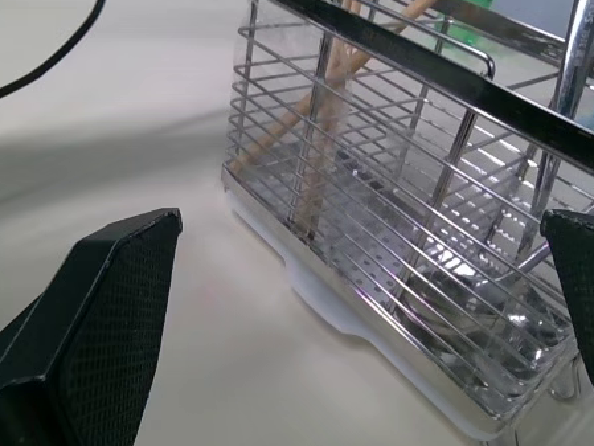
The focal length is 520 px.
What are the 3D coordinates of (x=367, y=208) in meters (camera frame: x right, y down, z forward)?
(0.032, -0.007, 0.241)

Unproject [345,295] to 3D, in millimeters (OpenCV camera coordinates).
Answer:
(25, 37, 266)

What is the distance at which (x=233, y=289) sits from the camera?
0.895 ft

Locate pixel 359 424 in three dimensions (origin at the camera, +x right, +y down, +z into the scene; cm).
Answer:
(2.6, 8.6, 22.6)

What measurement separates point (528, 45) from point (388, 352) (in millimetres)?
155

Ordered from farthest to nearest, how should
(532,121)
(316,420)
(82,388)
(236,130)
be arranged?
1. (236,130)
2. (316,420)
3. (532,121)
4. (82,388)

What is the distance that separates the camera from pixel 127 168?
1.105ft

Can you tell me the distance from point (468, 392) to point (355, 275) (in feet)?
0.24

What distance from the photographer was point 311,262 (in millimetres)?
278

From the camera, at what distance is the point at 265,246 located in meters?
0.30

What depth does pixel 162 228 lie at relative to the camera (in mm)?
91

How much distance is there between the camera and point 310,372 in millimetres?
242

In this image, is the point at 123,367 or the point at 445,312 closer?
the point at 123,367

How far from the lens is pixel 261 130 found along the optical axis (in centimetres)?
28.0

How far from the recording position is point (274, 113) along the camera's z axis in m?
0.27

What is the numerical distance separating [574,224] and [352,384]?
6.59 inches

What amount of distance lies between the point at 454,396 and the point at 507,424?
0.02m

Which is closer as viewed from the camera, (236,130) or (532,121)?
(532,121)

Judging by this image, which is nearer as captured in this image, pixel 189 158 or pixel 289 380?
pixel 289 380

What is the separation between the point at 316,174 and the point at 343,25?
7.9cm

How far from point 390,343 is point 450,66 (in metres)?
0.14

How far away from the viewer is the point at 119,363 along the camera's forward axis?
72mm

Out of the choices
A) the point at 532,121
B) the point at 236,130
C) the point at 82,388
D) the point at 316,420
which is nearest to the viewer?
the point at 82,388
